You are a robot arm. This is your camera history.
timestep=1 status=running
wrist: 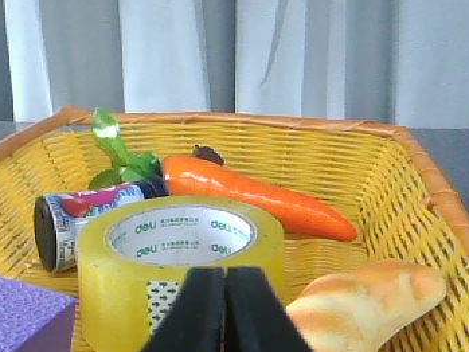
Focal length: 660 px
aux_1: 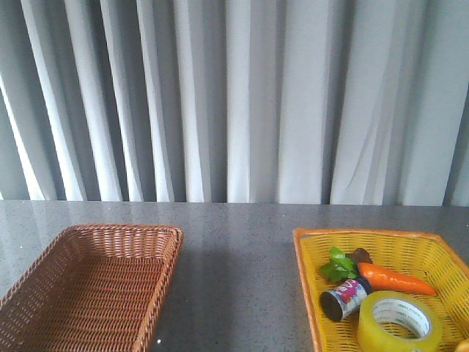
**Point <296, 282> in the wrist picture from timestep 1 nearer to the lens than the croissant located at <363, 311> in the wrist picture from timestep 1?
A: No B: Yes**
A

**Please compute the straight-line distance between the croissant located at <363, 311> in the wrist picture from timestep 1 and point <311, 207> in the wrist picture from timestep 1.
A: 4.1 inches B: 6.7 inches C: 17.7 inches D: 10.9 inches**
B

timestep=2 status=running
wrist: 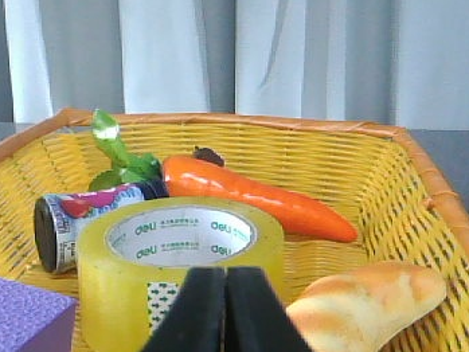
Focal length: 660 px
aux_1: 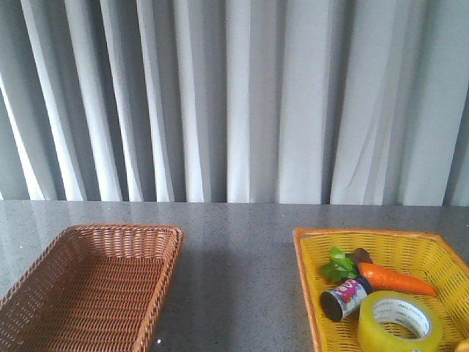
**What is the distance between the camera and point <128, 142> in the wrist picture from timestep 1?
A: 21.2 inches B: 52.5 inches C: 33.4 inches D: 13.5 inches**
A

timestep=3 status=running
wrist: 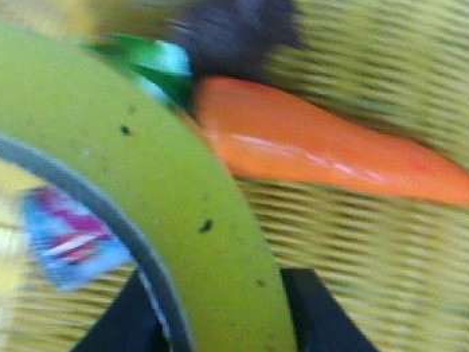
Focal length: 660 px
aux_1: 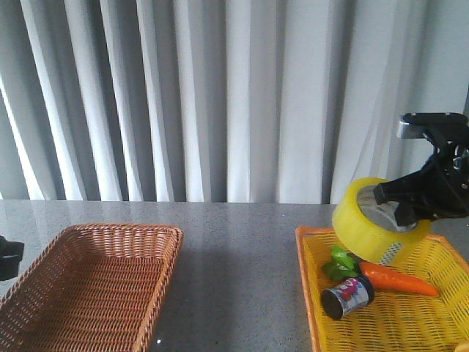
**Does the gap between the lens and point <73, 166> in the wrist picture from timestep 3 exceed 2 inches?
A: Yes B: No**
A

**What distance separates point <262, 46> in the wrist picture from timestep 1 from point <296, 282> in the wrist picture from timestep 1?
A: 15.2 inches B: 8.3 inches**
A

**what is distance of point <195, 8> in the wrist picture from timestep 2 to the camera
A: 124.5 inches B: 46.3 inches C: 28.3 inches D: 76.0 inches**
C

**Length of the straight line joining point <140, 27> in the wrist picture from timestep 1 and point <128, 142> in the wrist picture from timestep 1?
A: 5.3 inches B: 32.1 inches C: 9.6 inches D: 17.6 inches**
C

